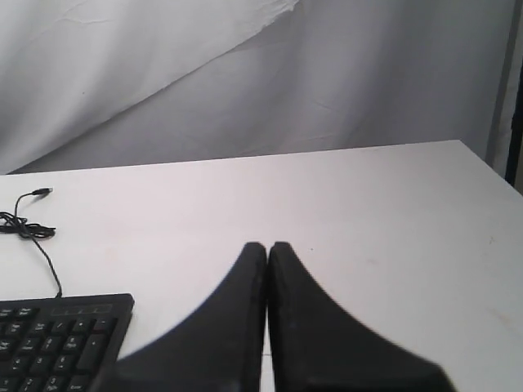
Query: Along the line the hand is pointing, how far ahead of the fingertips does the key at (95, 346) lie? Reply in plain English.
Result: I'd say 167 mm.
Query: What is the two-direction offset between the gripper axis and the key at (95, 346)? Reply in plain English.
Result: You'd go 136 mm to the left and 173 mm down.
Query: Relative move from jaws to the keyboard at (57, 340)? Reply in plain English.
Result: Travel 172 mm to the left, 175 mm down and 177 mm forward.
